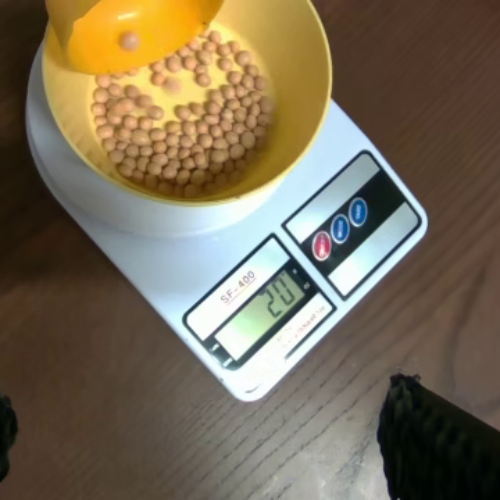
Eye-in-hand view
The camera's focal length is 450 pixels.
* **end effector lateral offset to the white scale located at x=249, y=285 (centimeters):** right by 2.7
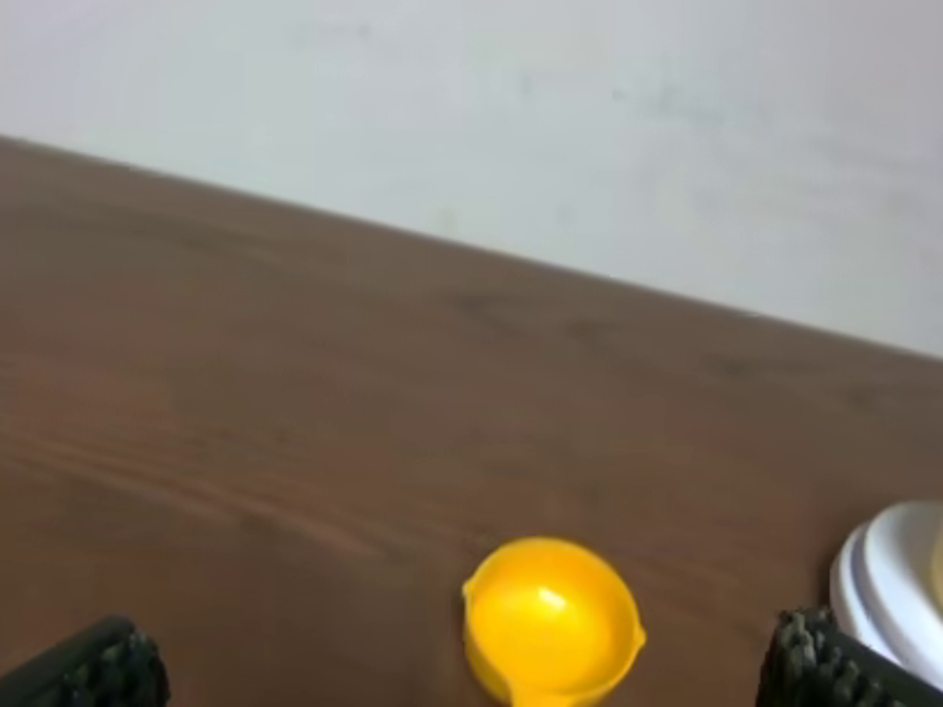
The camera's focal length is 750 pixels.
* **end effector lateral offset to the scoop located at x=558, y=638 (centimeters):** right by 3.6
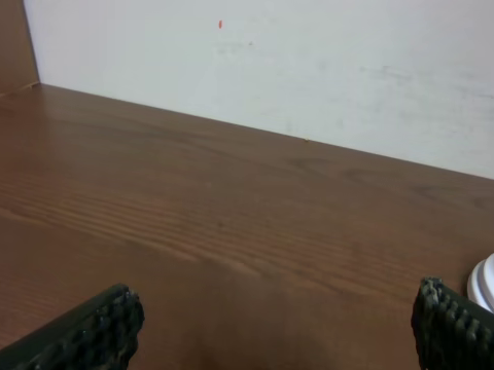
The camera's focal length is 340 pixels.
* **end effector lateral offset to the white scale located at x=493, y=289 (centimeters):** right by 20.0
